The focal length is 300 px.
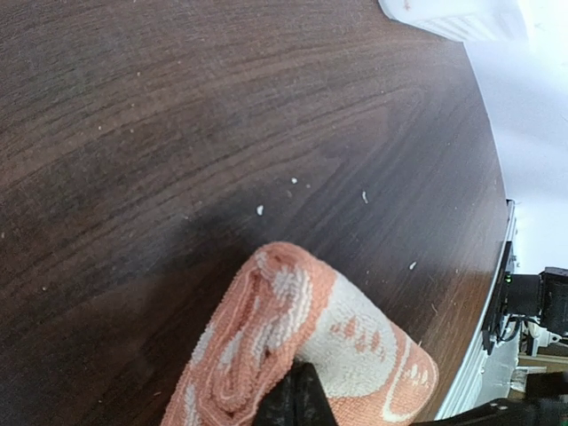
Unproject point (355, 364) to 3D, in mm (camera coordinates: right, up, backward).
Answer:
(22, -49, -93)

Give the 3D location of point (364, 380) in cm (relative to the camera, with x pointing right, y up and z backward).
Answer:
(2.6, -5.7, -9.6)

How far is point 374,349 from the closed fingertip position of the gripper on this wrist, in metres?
0.030

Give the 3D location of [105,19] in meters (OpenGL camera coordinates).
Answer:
(-0.065, 0.070, -0.074)

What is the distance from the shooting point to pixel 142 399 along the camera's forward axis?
80 millimetres

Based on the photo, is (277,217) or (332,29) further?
(332,29)

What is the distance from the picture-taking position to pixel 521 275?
0.352 metres

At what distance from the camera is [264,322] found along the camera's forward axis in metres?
0.076

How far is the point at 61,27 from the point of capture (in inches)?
2.53

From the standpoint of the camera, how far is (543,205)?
44.2 centimetres

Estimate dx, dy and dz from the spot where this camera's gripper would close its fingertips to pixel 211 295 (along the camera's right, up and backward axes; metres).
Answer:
(-0.029, 0.027, -0.007)

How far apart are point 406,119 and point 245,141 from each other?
136mm

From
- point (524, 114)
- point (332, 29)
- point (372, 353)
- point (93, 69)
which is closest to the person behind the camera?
point (93, 69)

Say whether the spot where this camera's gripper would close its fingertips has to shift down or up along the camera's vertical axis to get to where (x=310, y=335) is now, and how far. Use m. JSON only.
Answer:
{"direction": "up", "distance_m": 0.021}

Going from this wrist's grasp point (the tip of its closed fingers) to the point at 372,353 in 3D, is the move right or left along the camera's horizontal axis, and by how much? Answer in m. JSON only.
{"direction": "right", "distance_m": 0.028}

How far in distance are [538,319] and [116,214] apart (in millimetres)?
485

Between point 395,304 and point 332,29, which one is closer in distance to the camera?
point 332,29

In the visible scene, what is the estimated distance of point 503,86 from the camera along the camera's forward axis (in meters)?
0.355

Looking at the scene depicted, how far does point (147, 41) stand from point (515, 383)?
921 millimetres

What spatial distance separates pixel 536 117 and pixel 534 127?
1.8 cm

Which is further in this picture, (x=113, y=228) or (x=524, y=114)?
(x=524, y=114)

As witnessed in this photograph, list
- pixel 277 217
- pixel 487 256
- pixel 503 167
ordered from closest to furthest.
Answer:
pixel 277 217, pixel 487 256, pixel 503 167

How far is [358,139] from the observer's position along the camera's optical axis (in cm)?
15.6

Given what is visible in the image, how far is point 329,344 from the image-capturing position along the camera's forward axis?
86mm

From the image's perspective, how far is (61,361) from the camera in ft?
0.213

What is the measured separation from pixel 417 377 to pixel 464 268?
187 millimetres

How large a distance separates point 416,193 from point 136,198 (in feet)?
0.577
